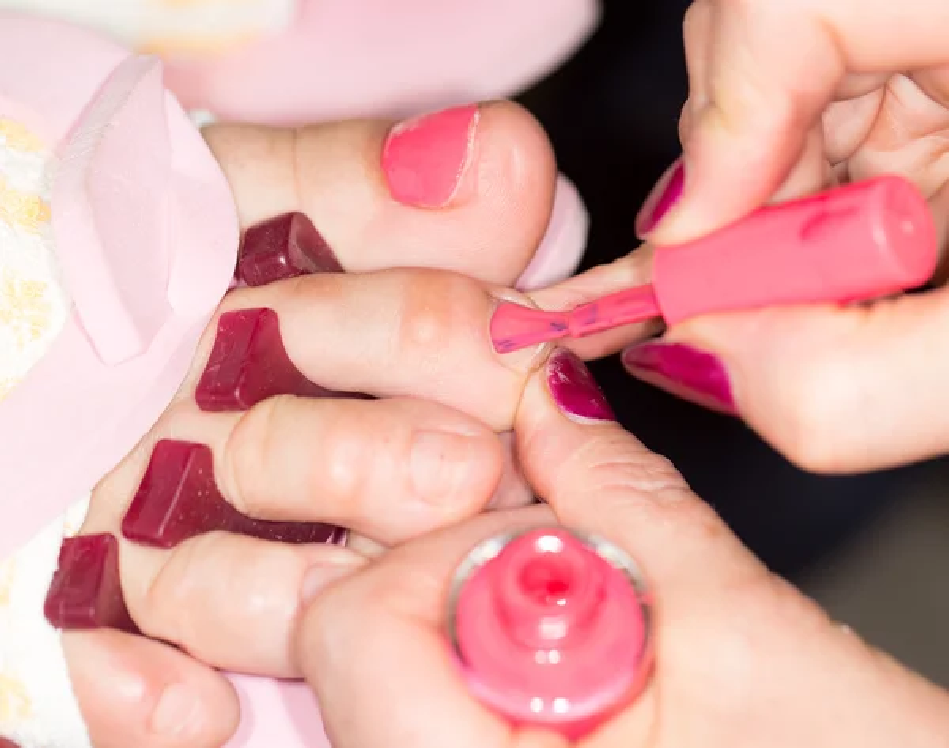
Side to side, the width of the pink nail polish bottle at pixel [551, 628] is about 2.8 cm.
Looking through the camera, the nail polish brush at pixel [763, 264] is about 21.8 cm away.
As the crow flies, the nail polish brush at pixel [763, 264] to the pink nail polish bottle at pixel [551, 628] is 5.3 cm.
